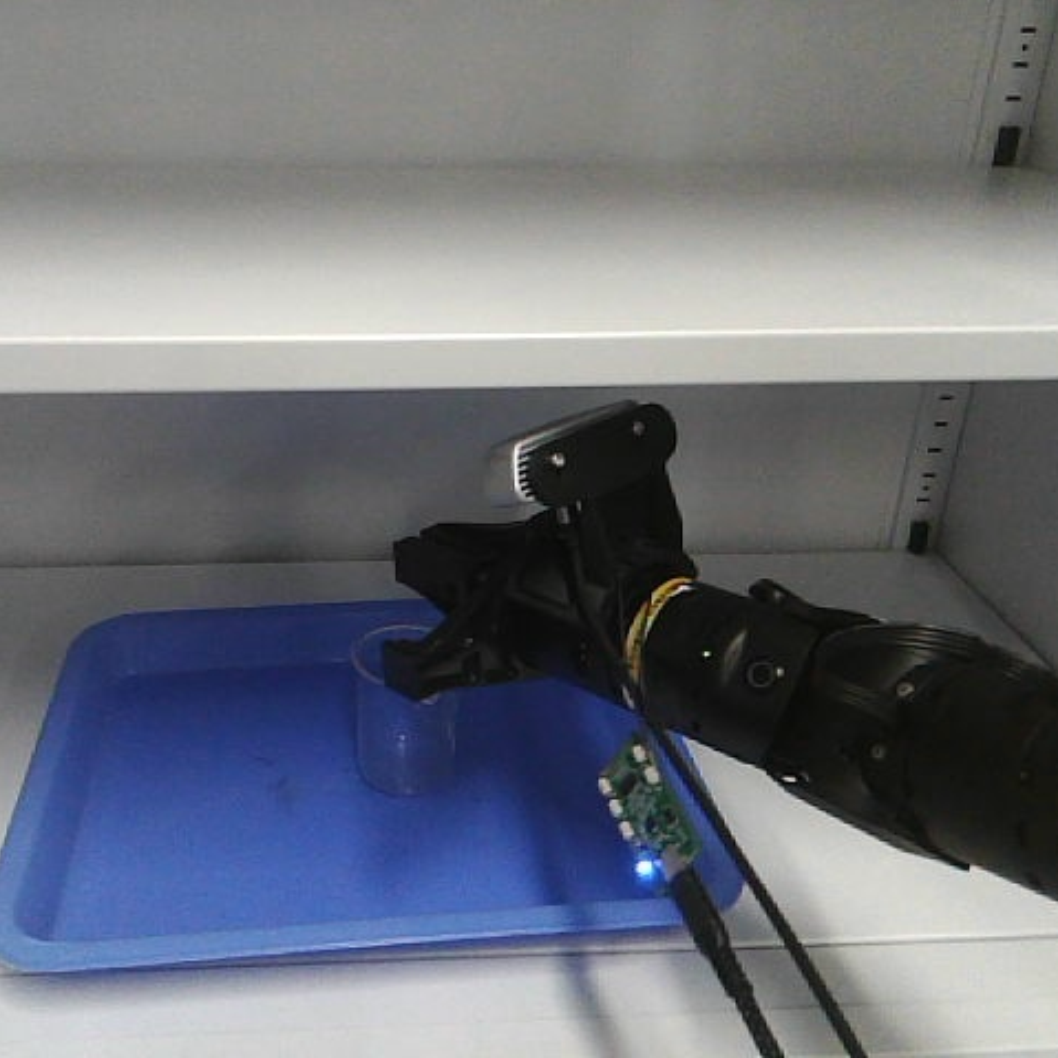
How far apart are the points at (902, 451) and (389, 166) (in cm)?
42.2
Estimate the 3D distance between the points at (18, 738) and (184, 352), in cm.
34.5
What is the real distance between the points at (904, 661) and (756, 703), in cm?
4.9
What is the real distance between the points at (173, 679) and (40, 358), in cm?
33.3
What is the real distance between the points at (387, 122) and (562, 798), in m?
0.421
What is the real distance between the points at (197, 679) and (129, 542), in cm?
17.3
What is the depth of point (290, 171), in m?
0.687
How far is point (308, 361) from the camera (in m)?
0.363
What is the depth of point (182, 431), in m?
0.758
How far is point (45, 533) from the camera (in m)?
0.787
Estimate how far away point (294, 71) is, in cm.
66.4
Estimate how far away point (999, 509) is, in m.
0.728
